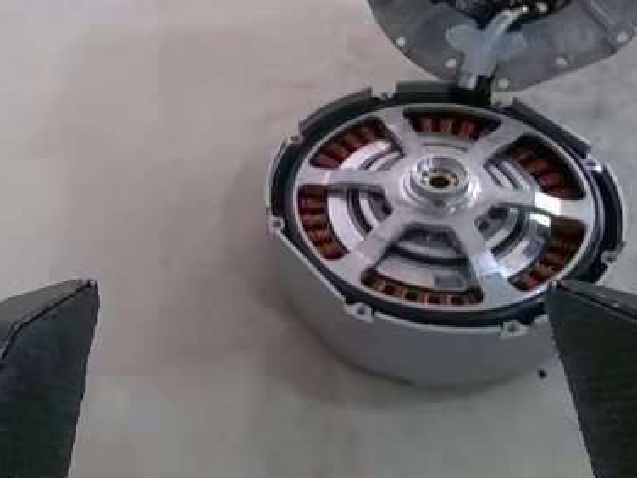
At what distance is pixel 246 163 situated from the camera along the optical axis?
0.648 ft

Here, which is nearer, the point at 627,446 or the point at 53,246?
the point at 627,446

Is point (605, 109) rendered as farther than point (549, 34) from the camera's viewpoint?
Yes

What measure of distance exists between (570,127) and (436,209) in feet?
0.288

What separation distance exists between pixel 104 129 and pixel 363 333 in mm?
119

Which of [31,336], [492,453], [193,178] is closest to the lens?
[31,336]

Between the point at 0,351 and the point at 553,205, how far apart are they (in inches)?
4.73

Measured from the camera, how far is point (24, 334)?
0.238ft

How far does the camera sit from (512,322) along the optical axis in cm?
12.9

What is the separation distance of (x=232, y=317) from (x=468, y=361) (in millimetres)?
58

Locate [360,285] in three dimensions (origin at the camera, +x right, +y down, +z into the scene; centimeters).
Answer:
(0.8, 0.9, 13.3)

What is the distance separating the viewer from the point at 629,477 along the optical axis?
8.3 cm

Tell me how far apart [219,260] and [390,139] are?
5.3cm

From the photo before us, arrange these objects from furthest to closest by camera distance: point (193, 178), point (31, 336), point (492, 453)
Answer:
point (193, 178) → point (492, 453) → point (31, 336)

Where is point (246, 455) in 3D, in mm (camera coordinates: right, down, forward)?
(-15, 46, 139)

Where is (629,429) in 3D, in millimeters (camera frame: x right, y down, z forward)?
(38, 23, 83)

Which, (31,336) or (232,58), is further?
(232,58)

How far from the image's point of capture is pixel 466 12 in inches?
6.74

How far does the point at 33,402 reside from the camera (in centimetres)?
7.3

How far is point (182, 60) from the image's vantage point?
232 millimetres

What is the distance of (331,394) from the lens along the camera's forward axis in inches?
5.88

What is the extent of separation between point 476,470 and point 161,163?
121mm

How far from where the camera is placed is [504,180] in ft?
0.511
